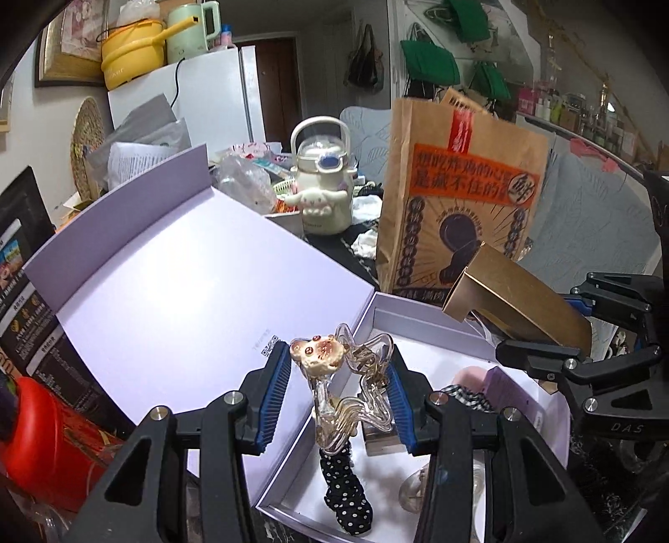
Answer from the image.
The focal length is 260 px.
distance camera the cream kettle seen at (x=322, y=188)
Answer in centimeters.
36.1
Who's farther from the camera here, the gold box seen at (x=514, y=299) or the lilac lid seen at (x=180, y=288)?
lilac lid
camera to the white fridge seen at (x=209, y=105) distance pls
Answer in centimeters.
59.4
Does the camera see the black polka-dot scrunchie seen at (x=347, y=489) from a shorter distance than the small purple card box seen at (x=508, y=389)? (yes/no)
yes
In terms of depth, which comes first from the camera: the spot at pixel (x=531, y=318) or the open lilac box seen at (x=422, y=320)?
spot at pixel (x=531, y=318)
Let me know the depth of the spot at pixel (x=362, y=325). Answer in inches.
9.1
